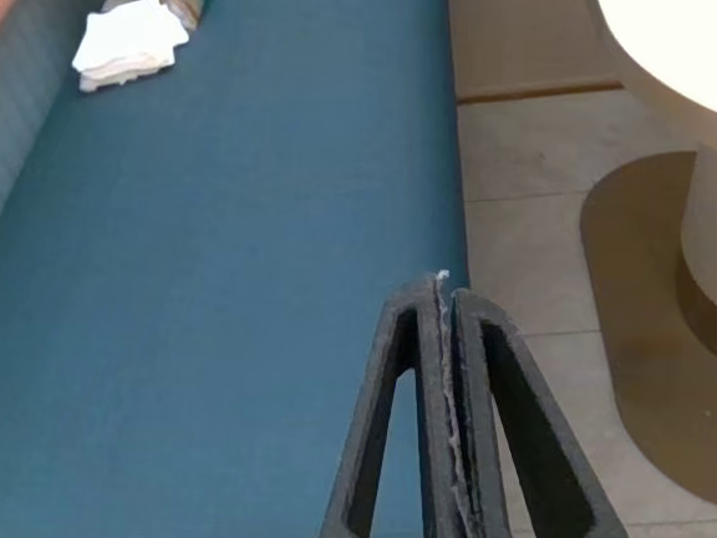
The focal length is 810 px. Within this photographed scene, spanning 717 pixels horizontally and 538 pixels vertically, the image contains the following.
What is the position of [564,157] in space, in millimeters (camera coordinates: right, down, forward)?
(383, -206, 1529)

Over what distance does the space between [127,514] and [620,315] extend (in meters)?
0.857

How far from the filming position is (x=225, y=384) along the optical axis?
0.690 meters

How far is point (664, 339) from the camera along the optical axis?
1194 mm

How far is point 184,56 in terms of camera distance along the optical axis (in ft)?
3.622

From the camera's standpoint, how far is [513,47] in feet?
5.351

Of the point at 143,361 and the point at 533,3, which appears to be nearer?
the point at 143,361

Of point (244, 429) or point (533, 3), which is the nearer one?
point (244, 429)

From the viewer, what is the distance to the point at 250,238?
32.29 inches

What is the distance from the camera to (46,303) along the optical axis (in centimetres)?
80.5

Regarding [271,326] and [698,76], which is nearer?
[698,76]

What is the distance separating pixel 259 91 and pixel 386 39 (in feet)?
0.576

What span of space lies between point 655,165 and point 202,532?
114.1cm

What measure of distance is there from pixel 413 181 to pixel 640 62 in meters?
0.435

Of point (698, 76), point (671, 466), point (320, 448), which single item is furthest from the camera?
point (671, 466)

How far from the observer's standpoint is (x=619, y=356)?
1.185 meters

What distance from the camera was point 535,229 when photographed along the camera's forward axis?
1406 mm

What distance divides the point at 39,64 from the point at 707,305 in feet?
3.120

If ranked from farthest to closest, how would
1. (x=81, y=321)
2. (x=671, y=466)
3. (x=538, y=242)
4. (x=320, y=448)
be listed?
1. (x=538, y=242)
2. (x=671, y=466)
3. (x=81, y=321)
4. (x=320, y=448)

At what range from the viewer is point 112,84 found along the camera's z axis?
1.089 m

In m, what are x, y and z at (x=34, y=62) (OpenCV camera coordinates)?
(-0.407, -0.258, 1.048)

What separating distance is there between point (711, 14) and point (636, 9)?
0.126 ft

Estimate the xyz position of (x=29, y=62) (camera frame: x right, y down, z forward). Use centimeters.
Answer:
(-40.8, -25.5, 103.5)
